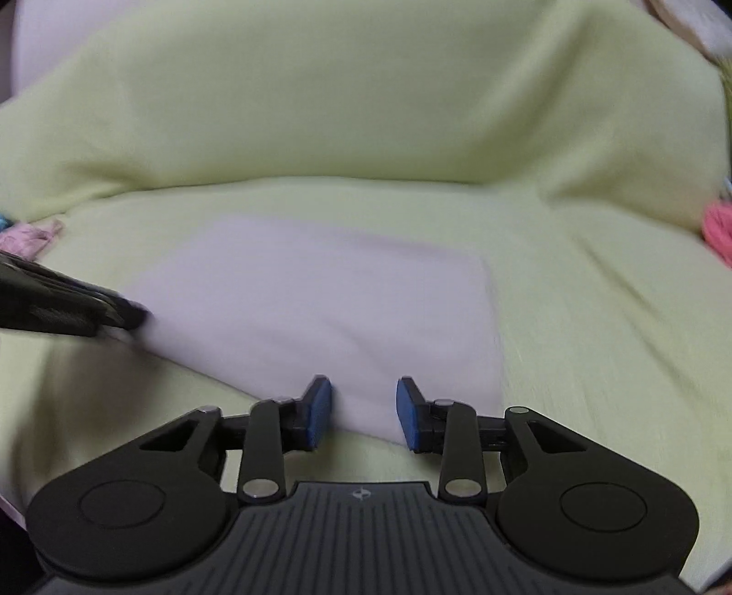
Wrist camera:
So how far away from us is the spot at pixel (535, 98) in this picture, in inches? Depth: 16.2 inches.
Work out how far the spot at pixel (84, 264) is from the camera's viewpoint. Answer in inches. 13.2 inches or so.
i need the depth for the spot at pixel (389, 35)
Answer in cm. The spot at pixel (389, 35) sits about 39.4 centimetres away.
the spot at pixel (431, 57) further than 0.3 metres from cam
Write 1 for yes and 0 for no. 1
